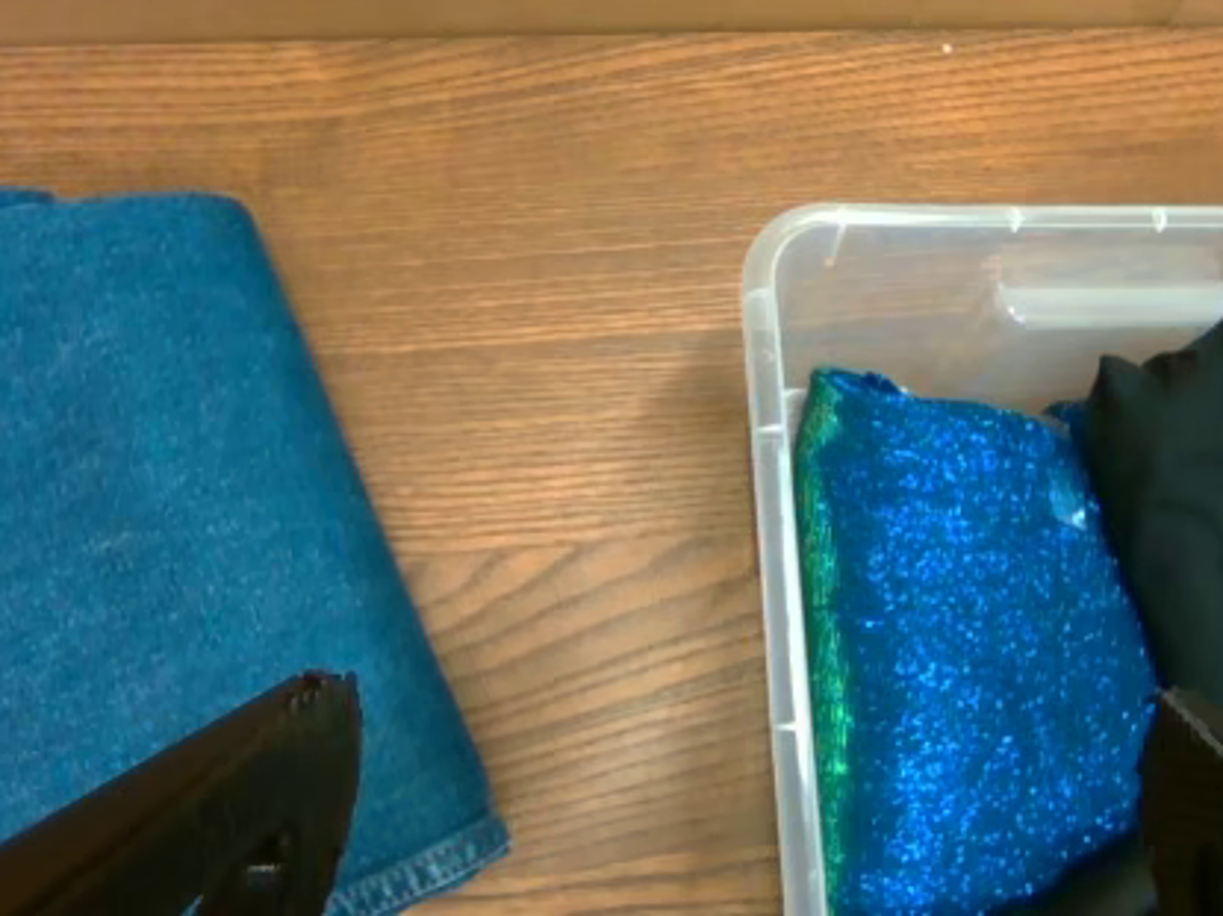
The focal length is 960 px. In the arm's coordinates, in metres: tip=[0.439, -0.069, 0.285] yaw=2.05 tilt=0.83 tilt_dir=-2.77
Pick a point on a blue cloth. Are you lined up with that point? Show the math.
Blue cloth: at (98, 552)
Spot straight below the gripper: (647, 751)
Gap right in the image ≈ -0.186 m
Gap up in the image ≈ 0.058 m
Image right, in the arm's axes = (cos(yaw), sin(yaw)) = (cos(2.05), sin(2.05)) = (-0.461, 0.887)
Image up, in the arm's axes = (-sin(yaw), cos(yaw)) = (-0.887, -0.461)
Move = gap right × image right + gap up × image up = -0.186 × (-0.461, 0.887) + 0.058 × (-0.887, -0.461) = (0.034, -0.192) m
Target = tip + move = (0.439, -0.069) + (0.034, -0.192) = (0.473, -0.261) m
Length of the move = √(0.034² + (-0.192)²) = 0.195 m
Lined up (within 0.02 m)? 0.195 ≥ 0.02, so no
